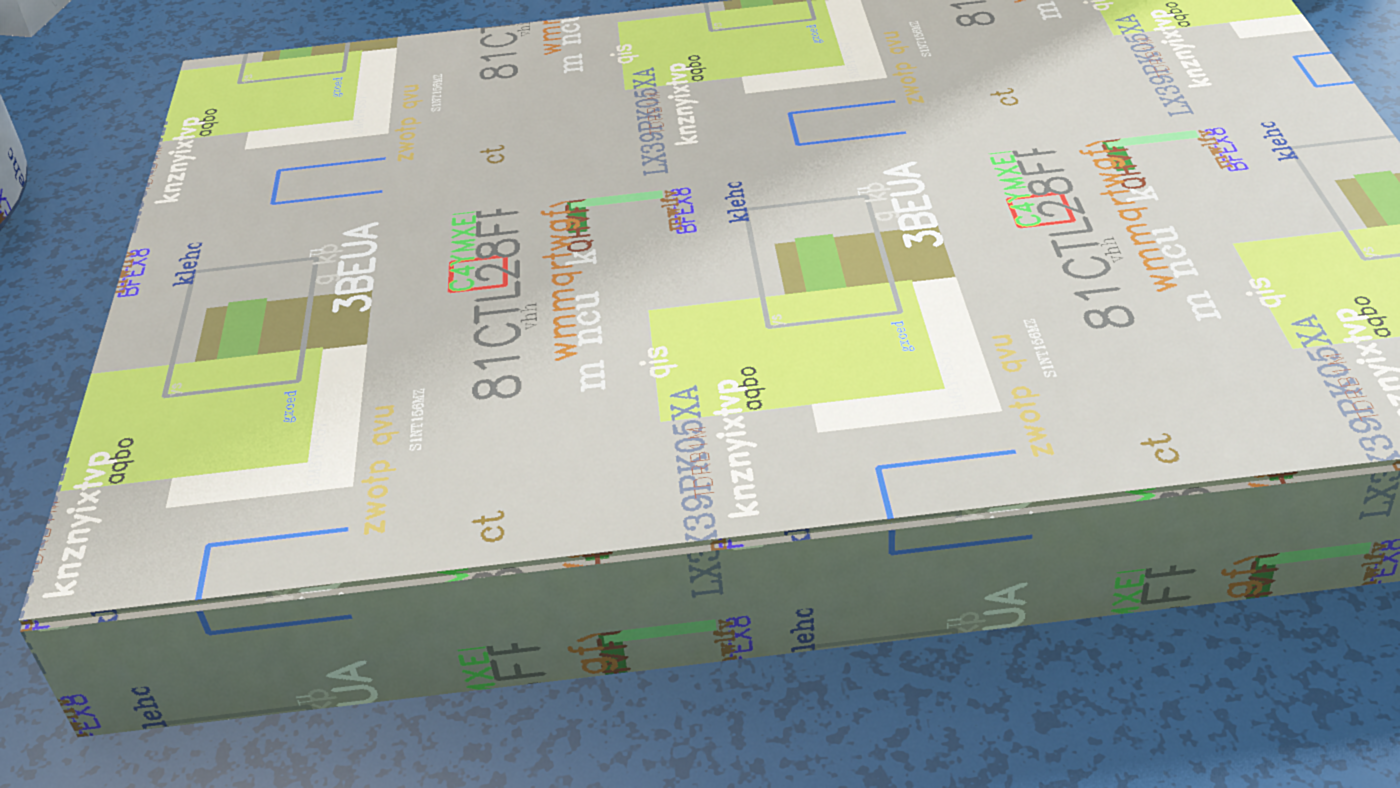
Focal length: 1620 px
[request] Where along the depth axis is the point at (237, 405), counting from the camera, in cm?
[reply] 22.5
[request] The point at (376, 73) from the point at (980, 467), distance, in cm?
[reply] 14.3
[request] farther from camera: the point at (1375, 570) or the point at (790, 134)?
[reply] point at (790, 134)
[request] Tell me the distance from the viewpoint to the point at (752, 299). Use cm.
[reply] 23.4
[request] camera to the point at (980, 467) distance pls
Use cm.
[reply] 20.5
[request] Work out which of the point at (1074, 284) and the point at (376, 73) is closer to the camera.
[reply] point at (1074, 284)
